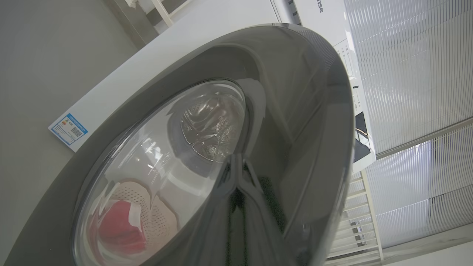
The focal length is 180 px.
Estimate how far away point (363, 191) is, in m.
1.901
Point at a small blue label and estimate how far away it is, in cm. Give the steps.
Pixel: (69, 130)
Edges: (60, 120), (78, 138)
Size in the image = sqrt((78 - 60)**2 + (138 - 120)**2) = 25 px
Real size ~ 6.8 cm
Depth = focal length * real size / size in the image = 180 * 6.8 / 25 = 49.0 cm
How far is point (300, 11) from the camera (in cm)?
35.8
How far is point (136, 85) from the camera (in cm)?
43.8
